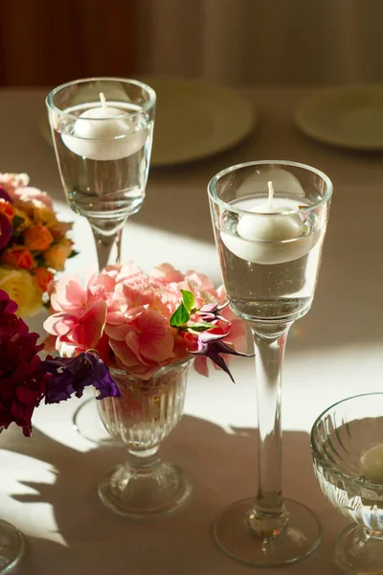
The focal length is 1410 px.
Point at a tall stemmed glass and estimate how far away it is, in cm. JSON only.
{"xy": [268, 305], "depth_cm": 78.2}
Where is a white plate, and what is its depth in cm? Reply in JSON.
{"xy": [193, 120], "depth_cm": 139.4}
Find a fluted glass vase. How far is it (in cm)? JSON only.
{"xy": [143, 442], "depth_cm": 87.6}
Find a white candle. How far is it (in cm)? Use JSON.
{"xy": [270, 233], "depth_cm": 75.6}
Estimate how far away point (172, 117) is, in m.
1.413
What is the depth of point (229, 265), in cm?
78.1
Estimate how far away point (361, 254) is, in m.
1.138
